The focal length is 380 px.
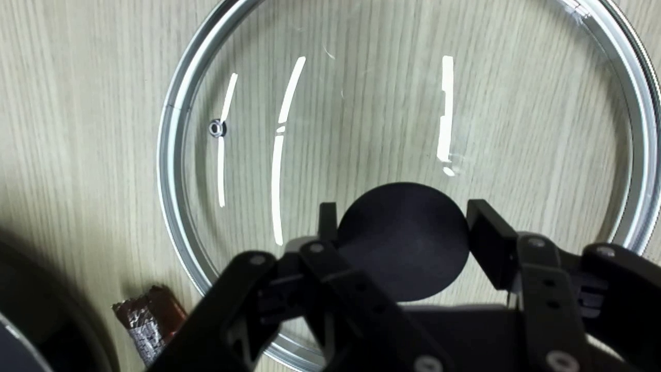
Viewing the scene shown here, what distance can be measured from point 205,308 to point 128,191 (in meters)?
0.196

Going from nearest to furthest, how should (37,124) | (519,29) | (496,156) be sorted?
(519,29), (496,156), (37,124)

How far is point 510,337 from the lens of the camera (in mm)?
83

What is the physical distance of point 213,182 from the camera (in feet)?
0.811

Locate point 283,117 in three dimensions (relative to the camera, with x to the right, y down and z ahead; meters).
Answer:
(-0.031, -0.039, 0.230)

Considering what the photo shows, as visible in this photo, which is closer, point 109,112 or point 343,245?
point 343,245

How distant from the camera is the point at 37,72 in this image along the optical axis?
0.782 feet

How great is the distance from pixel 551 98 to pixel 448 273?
12.5 cm

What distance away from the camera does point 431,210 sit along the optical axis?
0.153 metres

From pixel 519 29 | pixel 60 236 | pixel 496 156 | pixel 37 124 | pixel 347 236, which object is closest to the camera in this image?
pixel 347 236

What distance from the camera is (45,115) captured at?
0.808 feet

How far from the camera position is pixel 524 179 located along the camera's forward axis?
8.87 inches

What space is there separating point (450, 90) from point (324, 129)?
7.6cm

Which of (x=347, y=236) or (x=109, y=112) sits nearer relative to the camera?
(x=347, y=236)

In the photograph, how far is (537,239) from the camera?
122 mm

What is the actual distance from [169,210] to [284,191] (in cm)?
7.0

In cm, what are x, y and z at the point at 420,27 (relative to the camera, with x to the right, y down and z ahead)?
(4.7, -8.5, 20.8)

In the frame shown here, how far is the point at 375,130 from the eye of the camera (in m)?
0.226

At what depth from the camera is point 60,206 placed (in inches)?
10.44

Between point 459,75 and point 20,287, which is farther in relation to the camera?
point 20,287

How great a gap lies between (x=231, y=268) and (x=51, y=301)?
221 millimetres

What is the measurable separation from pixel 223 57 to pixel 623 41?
0.211 metres

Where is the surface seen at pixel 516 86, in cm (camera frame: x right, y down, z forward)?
(10.2, -5.3, 21.1)
